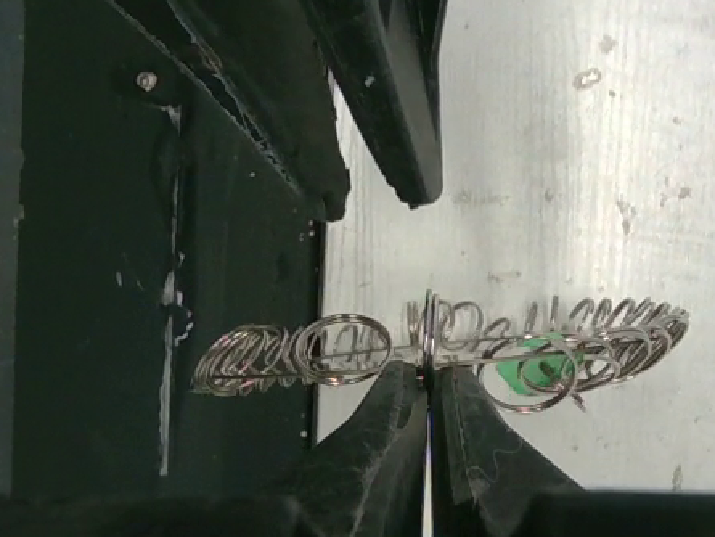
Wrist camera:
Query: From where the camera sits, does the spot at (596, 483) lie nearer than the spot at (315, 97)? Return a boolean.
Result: False
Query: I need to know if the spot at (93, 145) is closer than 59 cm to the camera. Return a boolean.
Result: True
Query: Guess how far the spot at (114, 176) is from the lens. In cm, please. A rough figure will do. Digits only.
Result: 32
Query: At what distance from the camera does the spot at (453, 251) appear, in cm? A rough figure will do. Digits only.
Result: 30
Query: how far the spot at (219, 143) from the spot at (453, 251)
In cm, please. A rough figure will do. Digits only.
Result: 11
